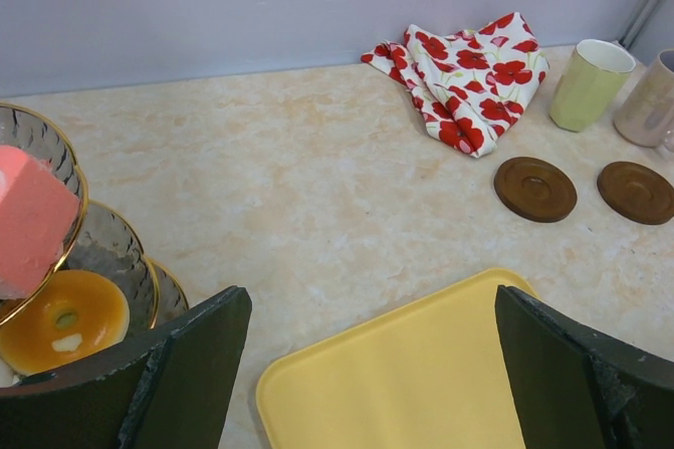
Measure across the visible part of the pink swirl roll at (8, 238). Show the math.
Real size: about 6.4 cm
Edge pixels: (8, 147), (8, 298)
Apparent size = 298 - 147 = 151 px
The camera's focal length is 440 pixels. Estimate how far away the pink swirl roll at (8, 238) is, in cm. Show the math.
Depth = focal length * real size / apparent size = 440 * 6.4 / 151 = 18.6 cm
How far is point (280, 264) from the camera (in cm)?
46.9
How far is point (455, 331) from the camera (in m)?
0.441
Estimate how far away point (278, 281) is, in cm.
45.6
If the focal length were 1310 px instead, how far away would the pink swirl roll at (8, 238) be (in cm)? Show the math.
Depth = focal length * real size / apparent size = 1310 * 6.4 / 151 = 55.5 cm
